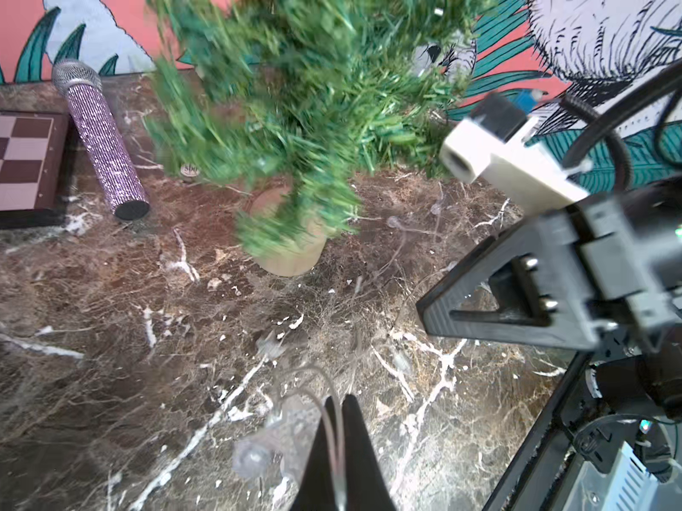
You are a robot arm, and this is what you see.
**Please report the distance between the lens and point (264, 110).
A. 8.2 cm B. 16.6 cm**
B.

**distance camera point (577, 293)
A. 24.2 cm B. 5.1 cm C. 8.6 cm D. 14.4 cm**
D.

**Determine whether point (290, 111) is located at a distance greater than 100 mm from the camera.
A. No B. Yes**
B.

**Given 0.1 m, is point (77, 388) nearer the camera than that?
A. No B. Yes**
A.

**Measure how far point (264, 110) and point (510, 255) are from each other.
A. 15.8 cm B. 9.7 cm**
A.

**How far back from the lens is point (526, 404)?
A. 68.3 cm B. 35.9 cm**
B.

